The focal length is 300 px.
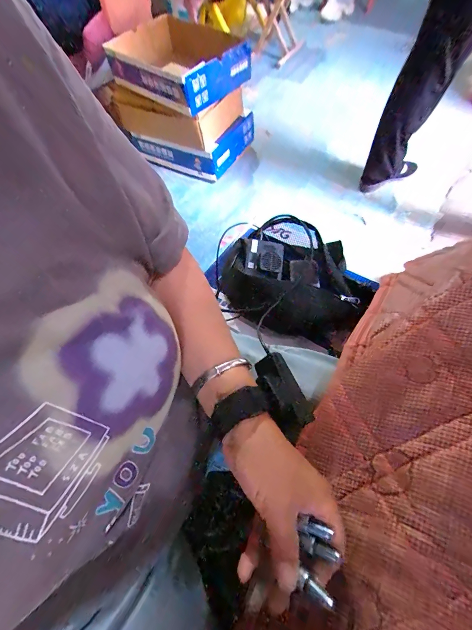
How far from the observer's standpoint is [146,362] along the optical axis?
0.697 feet

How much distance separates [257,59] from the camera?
1.692 m

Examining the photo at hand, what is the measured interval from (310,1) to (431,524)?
110.25 inches

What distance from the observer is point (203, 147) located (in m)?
1.055

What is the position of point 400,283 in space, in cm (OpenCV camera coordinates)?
(22.0, -4.1, 39.9)

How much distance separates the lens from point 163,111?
1000mm

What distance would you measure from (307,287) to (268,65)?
169.9cm

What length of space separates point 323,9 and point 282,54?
70.5 centimetres

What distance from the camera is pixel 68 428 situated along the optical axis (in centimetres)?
17.2

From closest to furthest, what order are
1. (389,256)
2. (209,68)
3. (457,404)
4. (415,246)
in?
(457,404), (209,68), (415,246), (389,256)

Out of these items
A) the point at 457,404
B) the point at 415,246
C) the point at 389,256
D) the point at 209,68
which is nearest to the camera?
the point at 457,404

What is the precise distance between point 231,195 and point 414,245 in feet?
2.359

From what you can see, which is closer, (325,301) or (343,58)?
(325,301)

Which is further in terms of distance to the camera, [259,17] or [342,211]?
[259,17]

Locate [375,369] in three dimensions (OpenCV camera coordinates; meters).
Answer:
(0.144, 0.056, 0.310)

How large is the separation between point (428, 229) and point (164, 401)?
42.33 inches

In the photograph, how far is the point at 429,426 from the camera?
263 mm

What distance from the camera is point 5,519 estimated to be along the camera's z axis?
0.153m

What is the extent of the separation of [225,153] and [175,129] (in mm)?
192

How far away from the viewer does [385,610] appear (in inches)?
8.27

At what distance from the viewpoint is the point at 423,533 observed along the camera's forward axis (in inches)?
8.97

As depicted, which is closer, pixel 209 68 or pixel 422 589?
pixel 422 589

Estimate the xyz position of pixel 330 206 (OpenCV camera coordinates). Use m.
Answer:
(0.377, -0.430, 1.191)
